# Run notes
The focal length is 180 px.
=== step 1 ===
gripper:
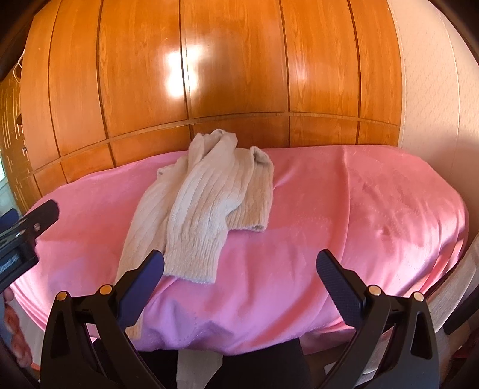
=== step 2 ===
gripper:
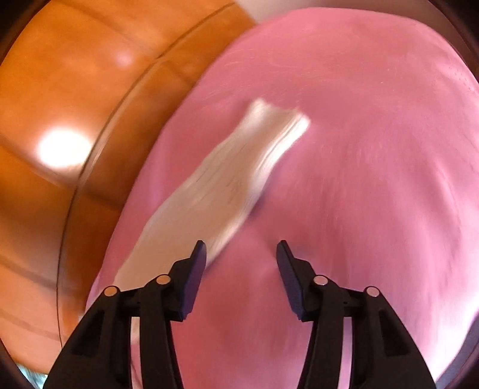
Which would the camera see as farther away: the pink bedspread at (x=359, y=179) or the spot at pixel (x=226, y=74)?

the spot at pixel (x=226, y=74)

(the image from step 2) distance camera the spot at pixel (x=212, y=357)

12.7 centimetres

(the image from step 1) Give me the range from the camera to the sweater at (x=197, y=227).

28.3 centimetres

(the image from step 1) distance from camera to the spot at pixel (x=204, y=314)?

21.1 centimetres

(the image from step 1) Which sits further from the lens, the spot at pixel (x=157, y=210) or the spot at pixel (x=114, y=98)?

the spot at pixel (x=114, y=98)

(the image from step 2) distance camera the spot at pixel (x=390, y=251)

9.0 centimetres

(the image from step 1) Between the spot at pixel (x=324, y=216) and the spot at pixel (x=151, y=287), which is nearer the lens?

the spot at pixel (x=151, y=287)

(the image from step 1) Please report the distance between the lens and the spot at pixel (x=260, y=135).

72.7 centimetres

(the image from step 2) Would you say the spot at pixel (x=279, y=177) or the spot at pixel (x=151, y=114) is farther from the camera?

the spot at pixel (x=151, y=114)

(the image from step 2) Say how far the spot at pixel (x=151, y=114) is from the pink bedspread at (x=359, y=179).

45.4 centimetres

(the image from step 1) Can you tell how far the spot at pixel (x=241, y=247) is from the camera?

29.6 centimetres

